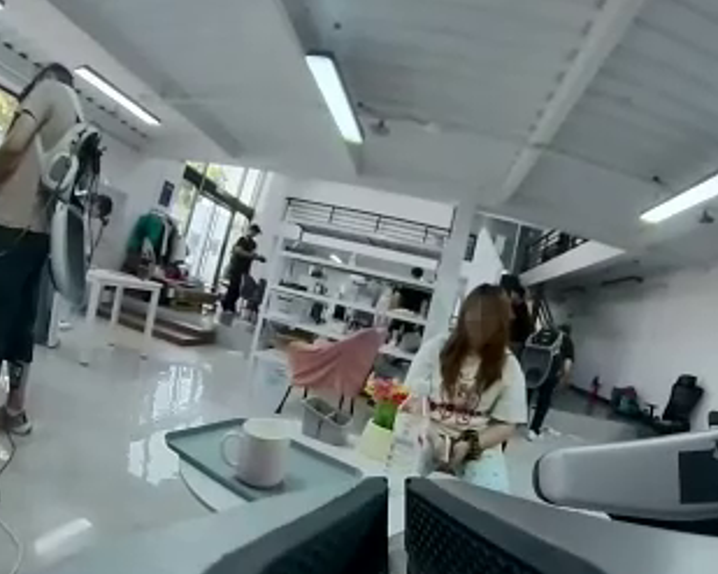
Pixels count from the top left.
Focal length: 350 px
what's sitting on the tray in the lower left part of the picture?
that's a light-colored mug with a handle.

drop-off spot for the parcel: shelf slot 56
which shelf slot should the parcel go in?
it should go in shelf slot 56.

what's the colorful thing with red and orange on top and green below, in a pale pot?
it's a small bunch of flowers.

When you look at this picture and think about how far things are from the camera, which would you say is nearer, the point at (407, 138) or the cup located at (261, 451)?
the cup located at (261, 451)

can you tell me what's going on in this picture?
it's a bright indoor workspace with a shiny floor, white shelves and long ceiling lights. a person with long brown hair is by a table holding a mug on a tray and some colorful flowers, and several other people are standing around in the room.

